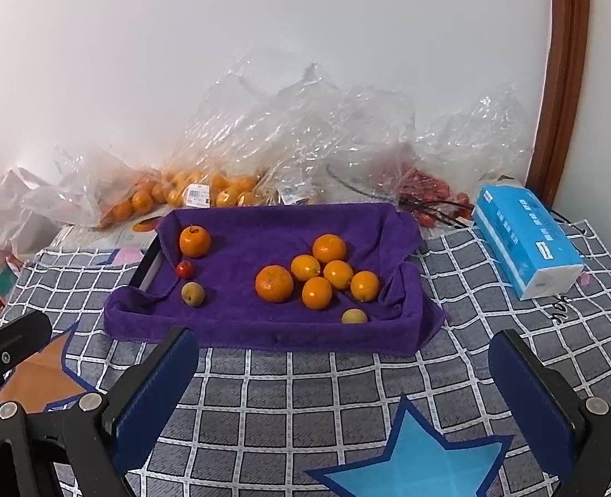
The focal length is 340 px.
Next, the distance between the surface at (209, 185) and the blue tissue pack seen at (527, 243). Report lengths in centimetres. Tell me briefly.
roughly 45.7 centimeters

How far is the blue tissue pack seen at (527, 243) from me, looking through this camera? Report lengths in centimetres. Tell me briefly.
32.6 centimeters from the camera.

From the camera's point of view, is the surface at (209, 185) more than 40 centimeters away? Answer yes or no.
yes

